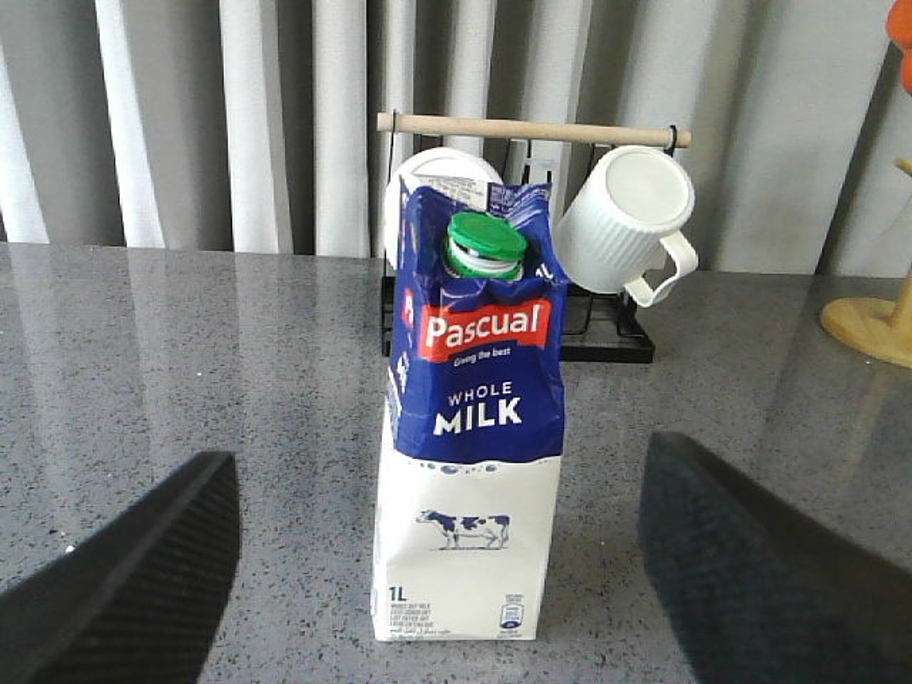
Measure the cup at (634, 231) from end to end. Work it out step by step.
Real size ≈ 11.3 cm
Edge pixels: (595, 291), (679, 167)
Apparent size = √((679 - 595)² + (291 - 167)²) = 150 px
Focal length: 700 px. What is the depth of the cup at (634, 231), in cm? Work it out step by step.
Distance = focal length · real size / apparent size = 700 · 11.3 / 150 = 52.7 cm
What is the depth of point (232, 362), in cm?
52.9
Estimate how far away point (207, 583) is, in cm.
9.1
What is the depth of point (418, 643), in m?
0.323
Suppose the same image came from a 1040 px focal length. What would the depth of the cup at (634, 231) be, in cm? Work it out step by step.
Distance = focal length · real size / apparent size = 1040 · 11.3 / 150 = 78.3 cm
